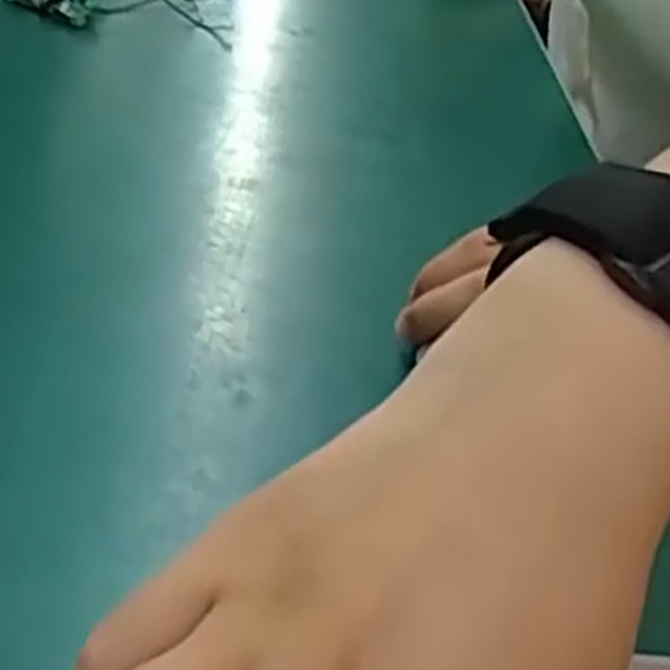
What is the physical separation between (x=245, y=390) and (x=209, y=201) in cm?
14.2

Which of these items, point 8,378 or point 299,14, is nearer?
point 8,378

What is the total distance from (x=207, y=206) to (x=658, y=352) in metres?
0.33

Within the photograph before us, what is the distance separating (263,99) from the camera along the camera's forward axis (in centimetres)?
60.3

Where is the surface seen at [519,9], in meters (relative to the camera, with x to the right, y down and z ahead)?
(0.138, -0.243, 0.809)

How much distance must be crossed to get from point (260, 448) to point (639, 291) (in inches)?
7.46

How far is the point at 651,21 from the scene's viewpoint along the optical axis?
0.54m

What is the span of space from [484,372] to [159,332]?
0.777 ft

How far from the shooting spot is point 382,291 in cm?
45.9

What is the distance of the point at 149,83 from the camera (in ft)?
2.07

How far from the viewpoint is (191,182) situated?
52.6cm

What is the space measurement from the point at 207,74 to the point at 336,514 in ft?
1.61

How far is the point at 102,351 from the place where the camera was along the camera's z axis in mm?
412

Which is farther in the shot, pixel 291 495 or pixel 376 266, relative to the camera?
pixel 376 266

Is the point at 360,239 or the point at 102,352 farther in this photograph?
the point at 360,239

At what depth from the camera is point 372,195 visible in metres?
0.53

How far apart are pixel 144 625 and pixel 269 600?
2.3cm

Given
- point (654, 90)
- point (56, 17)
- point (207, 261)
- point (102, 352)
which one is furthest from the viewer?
point (56, 17)

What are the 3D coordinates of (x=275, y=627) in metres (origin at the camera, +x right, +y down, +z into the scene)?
(-0.010, 0.050, 0.190)

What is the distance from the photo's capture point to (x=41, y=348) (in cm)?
43.3

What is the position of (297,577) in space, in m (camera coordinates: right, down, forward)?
(-0.007, 0.043, 0.195)

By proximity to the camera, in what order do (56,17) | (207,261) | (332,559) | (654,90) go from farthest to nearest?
(56,17) → (654,90) → (207,261) → (332,559)

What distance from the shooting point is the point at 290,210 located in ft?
1.65
